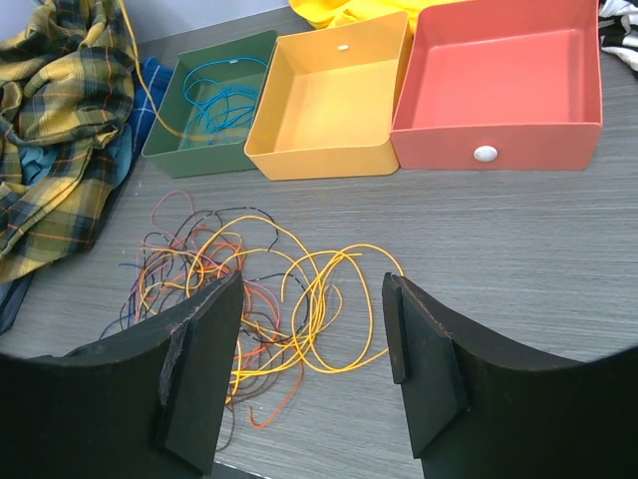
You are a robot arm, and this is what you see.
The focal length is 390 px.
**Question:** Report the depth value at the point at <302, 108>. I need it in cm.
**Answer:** 55.6

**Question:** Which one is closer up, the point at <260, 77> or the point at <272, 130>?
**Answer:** point at <272, 130>

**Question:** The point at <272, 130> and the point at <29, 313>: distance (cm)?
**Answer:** 45.8

